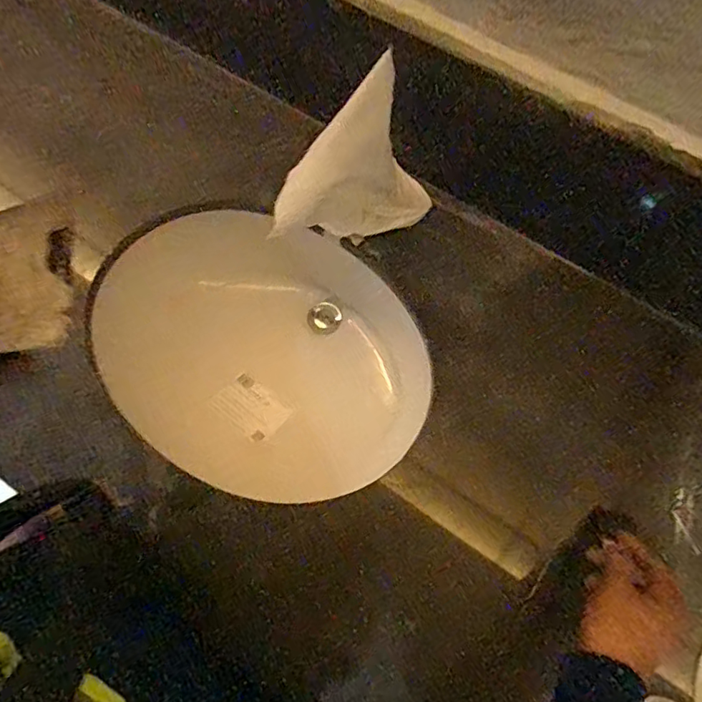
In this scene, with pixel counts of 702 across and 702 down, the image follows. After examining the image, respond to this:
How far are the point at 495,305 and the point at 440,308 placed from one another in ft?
0.213

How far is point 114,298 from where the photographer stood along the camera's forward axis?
2.377 ft

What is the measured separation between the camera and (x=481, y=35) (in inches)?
19.71

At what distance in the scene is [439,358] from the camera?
2.064 ft

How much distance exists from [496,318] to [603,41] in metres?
0.275

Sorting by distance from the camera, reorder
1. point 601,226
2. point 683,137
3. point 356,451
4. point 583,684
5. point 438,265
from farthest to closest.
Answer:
1. point 356,451
2. point 438,265
3. point 601,226
4. point 683,137
5. point 583,684

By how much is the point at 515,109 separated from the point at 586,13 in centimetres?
10.0

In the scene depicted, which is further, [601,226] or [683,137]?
[601,226]

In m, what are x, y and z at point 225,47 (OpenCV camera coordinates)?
(-0.143, -0.345, 0.613)

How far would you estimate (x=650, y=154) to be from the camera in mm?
498

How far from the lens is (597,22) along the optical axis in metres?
0.450

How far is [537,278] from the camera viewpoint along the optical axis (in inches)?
23.10

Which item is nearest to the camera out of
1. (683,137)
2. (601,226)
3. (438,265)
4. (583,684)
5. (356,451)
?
(583,684)

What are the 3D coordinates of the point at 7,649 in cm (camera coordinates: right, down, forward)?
(-18.8, 16.4, 29.4)

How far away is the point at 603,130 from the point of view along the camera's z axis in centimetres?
50.5

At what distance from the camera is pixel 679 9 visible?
0.426 m

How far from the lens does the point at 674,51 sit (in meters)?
0.445

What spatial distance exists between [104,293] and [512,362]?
0.528 metres

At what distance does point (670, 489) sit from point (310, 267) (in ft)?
1.832

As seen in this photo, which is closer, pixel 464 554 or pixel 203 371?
pixel 464 554

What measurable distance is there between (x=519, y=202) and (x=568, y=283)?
0.101 meters

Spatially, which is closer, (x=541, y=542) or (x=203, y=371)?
(x=541, y=542)

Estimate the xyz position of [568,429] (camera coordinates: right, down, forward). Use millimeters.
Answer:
(235, 85, 581)
